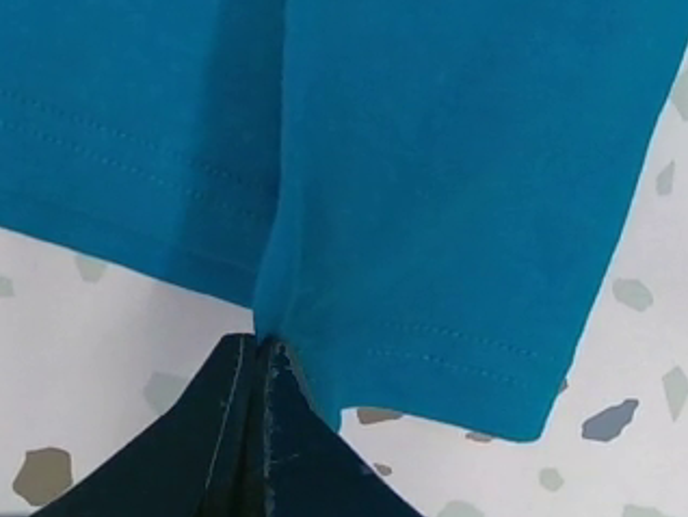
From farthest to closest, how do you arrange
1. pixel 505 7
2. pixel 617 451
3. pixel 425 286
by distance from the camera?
pixel 617 451 → pixel 425 286 → pixel 505 7

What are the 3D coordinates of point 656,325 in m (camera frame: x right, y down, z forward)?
(0.076, 0.016, 0.210)

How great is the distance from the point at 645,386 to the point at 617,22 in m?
0.091

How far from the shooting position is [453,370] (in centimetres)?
21.0

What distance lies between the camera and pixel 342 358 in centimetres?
20.4

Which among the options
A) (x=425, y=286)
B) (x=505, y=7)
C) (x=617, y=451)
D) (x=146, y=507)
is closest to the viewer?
(x=146, y=507)

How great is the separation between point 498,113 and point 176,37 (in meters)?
0.072

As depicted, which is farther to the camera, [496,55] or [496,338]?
[496,338]

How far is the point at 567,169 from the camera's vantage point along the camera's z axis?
0.630 feet

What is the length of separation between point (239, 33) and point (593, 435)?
134 millimetres

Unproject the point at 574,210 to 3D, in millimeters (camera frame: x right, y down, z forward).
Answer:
(53, -11, 196)

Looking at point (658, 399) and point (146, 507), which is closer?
point (146, 507)

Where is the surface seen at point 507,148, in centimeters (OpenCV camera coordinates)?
(3.6, -2.5, 18.9)

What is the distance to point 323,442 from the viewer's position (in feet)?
0.317

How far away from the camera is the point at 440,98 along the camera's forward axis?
0.184 metres

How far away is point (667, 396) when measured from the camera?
21.7cm

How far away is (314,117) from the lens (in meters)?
0.183

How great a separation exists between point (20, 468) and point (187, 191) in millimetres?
87

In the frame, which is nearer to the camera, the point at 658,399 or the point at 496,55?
the point at 496,55

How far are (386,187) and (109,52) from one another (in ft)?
0.220

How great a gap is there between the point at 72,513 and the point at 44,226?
127mm

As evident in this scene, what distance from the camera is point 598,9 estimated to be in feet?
0.589

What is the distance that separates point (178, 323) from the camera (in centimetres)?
20.2
